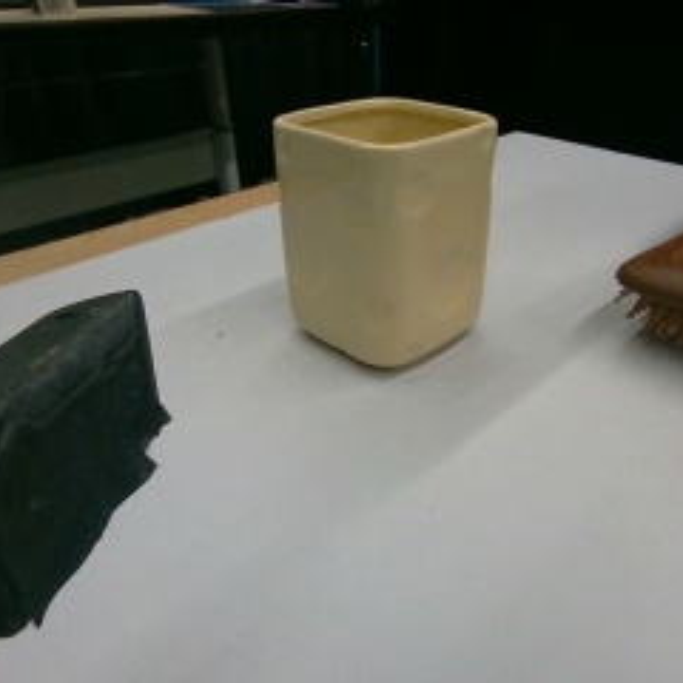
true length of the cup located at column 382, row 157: 0.14 m
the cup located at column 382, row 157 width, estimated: 0.10 m
